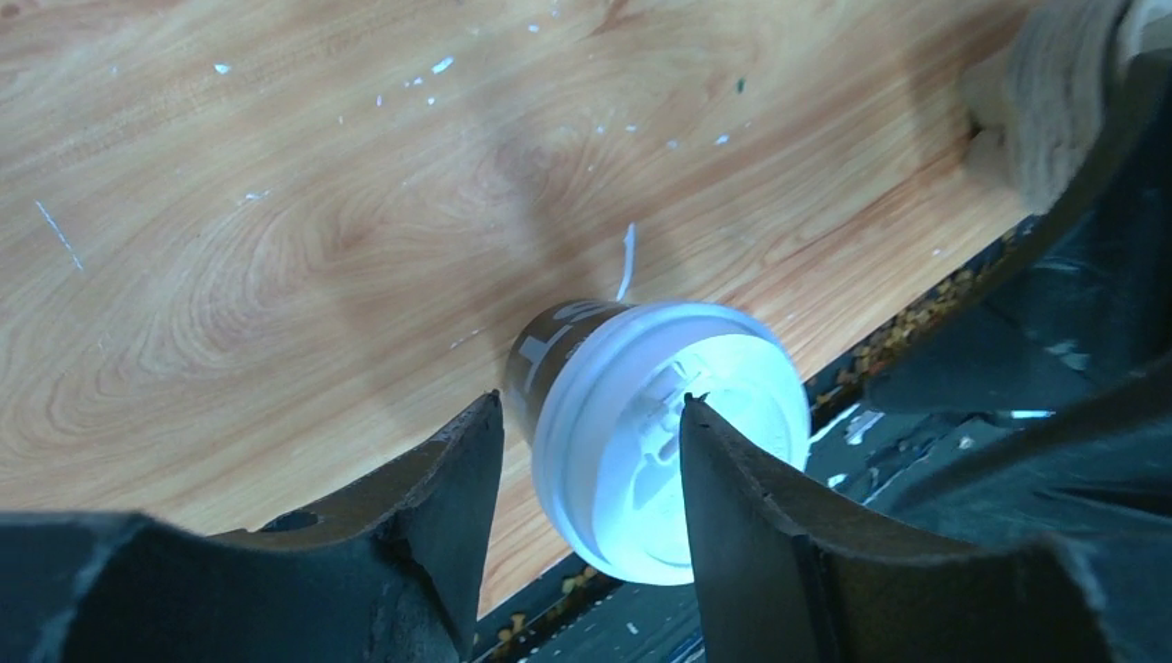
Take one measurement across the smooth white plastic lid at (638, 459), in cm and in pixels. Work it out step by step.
Physical size ≈ 8.1 cm
Opposite edges: (563, 535), (767, 331)
Size in the image = √((767 - 563)² + (535 - 331)²) = 288 px
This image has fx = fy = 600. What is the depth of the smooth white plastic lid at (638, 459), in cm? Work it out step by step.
Distance = focal length × physical size / size in the image = 600 × 8.1 / 288 = 16.9 cm
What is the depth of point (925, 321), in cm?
37.5
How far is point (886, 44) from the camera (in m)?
0.299
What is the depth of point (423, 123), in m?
0.217
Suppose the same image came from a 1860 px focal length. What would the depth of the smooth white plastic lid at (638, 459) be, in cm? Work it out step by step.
Distance = focal length × physical size / size in the image = 1860 × 8.1 / 288 = 52.3 cm
